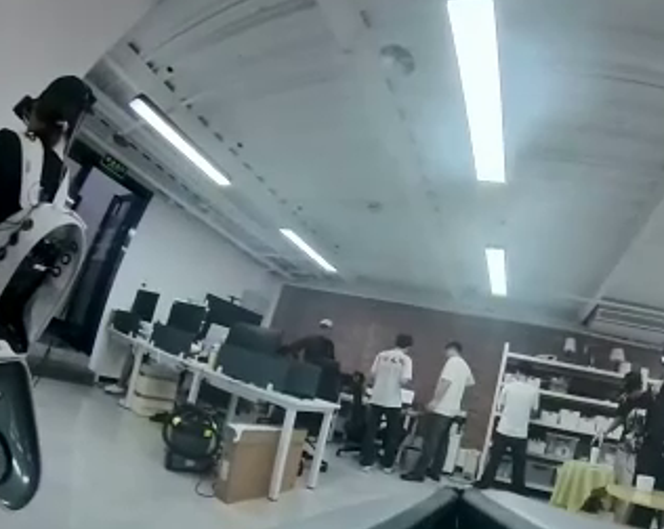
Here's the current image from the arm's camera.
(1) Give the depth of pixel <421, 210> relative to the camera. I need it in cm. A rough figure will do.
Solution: 312 centimeters
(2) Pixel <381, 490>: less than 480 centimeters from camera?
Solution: yes
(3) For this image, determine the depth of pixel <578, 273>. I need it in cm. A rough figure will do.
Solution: 307 centimeters
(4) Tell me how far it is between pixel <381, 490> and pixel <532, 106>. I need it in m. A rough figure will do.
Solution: 3.41 meters
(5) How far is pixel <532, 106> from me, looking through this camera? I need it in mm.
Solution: 1728 millimeters
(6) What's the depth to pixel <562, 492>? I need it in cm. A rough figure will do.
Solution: 187 centimeters
